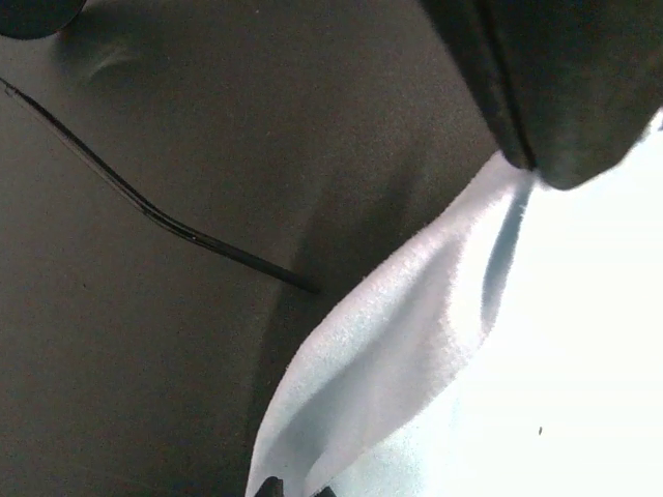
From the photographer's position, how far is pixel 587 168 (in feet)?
0.183

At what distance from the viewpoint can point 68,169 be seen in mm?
148

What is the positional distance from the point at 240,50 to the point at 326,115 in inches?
1.48

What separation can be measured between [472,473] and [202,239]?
0.098 m

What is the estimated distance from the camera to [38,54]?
15.7cm

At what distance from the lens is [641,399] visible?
112 mm

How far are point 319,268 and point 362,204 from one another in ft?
0.072

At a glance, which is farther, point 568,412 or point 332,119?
point 332,119

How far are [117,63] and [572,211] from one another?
150mm

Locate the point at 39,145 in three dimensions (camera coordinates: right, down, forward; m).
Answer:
(-0.103, -0.037, 0.151)

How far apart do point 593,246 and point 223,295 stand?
10.0 cm

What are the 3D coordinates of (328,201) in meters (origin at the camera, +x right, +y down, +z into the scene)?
(-0.001, -0.014, 0.132)

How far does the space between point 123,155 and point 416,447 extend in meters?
0.126

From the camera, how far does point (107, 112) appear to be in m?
0.149

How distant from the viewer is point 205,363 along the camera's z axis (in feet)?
0.428

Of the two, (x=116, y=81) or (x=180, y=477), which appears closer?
(x=180, y=477)

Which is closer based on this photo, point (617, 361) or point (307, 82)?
point (617, 361)

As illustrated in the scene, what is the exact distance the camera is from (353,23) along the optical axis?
140 mm

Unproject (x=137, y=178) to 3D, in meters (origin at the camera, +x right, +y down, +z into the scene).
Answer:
(-0.064, -0.023, 0.143)

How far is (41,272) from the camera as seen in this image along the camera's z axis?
0.143 metres

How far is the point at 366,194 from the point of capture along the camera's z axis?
0.131 metres
